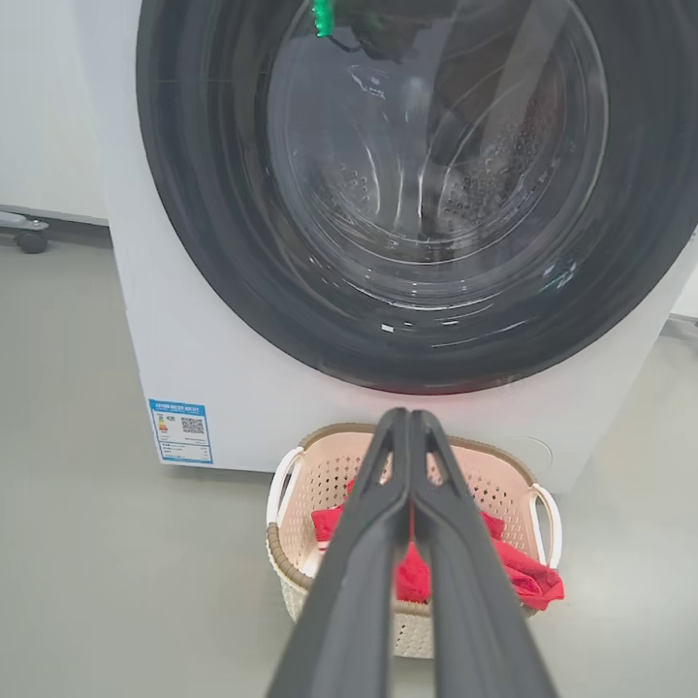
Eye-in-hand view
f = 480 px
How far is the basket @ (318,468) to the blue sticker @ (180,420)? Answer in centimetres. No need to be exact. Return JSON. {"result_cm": 18}
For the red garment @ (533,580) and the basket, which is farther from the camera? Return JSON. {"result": "basket"}
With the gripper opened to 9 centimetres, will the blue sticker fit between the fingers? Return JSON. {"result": true}
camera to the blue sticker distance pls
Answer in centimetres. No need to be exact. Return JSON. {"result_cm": 56}
